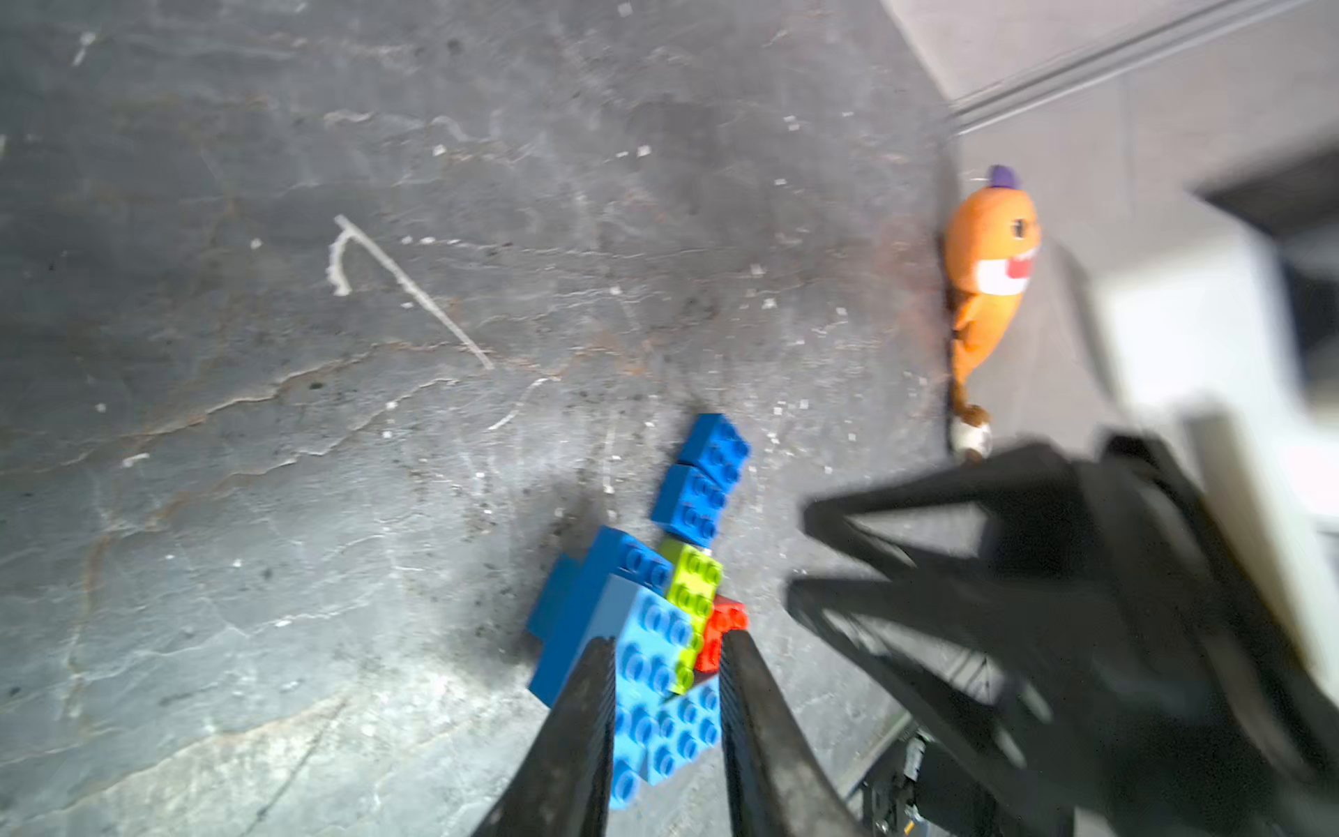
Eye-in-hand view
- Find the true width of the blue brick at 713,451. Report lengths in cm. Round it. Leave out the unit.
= 4
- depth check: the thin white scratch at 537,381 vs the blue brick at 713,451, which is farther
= blue brick
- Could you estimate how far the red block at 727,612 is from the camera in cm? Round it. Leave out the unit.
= 26
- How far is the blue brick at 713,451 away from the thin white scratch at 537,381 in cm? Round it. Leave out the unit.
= 10
